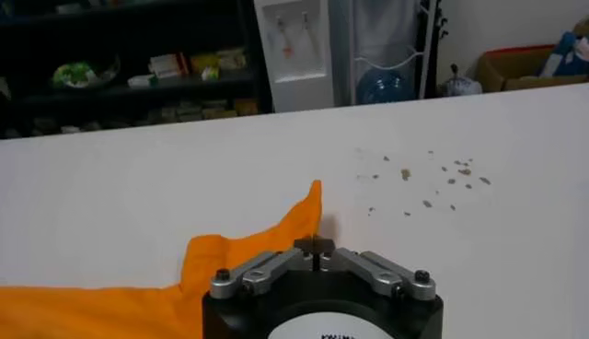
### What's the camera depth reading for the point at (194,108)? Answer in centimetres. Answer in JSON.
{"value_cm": 175.9}

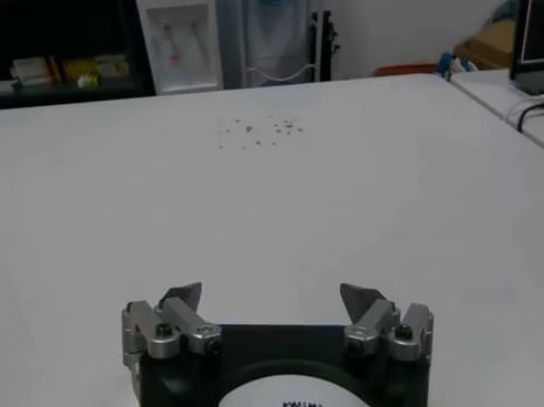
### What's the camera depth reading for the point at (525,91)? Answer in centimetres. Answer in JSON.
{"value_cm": 55.3}

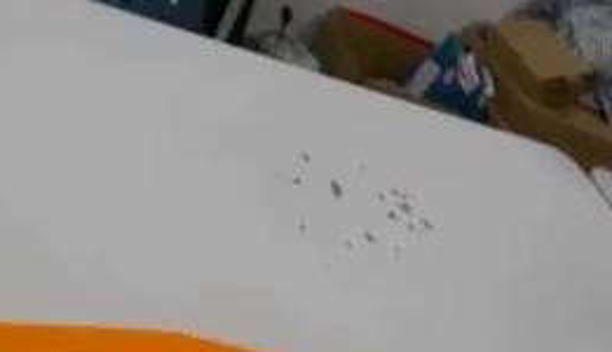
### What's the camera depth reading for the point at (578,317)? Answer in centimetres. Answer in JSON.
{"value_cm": 51.8}

